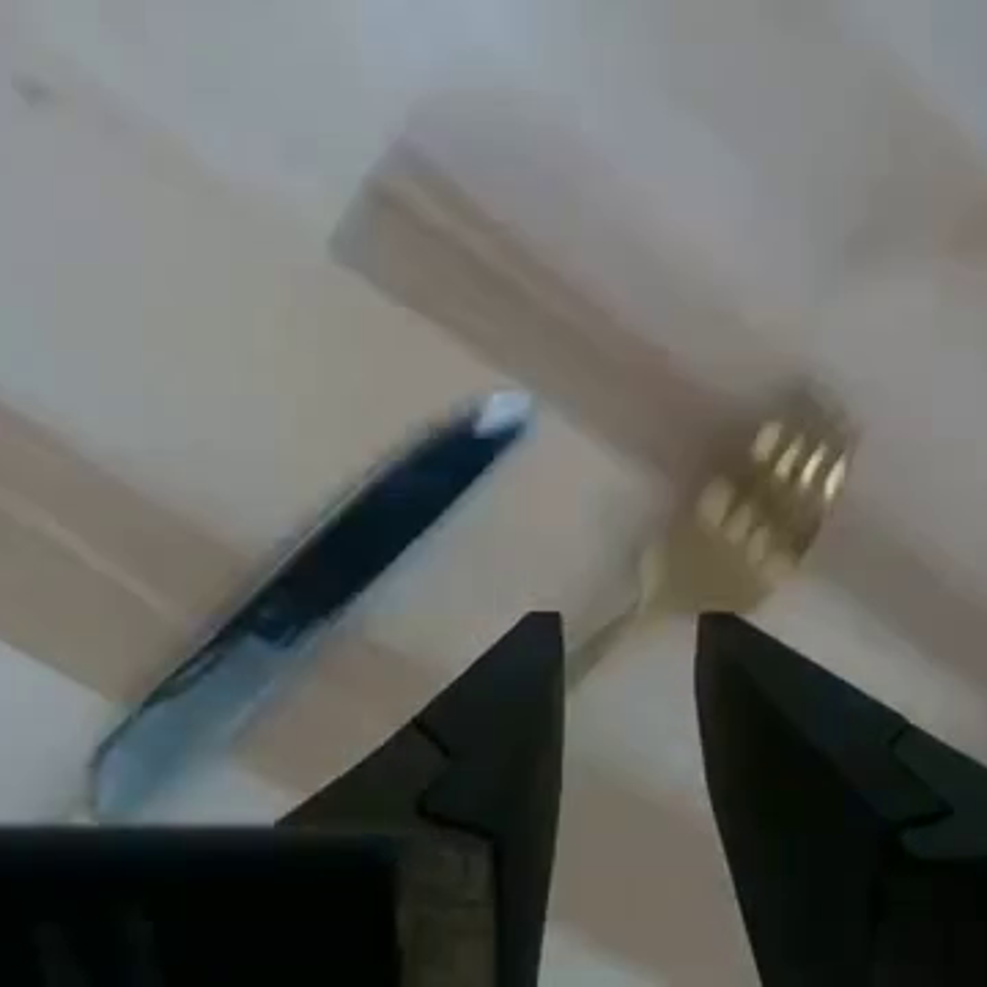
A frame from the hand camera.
**How far left or right should I steer the arm to line up with the gold fork at (758, 494)? Use centimeters. No need to be exact. Number only. Use signs: + is left.**
-3

**I want to know the distance between the gripper fingertips and the silver-bladed knife at (322, 588). Use centimeters. No need to be exact. Number only.**
8

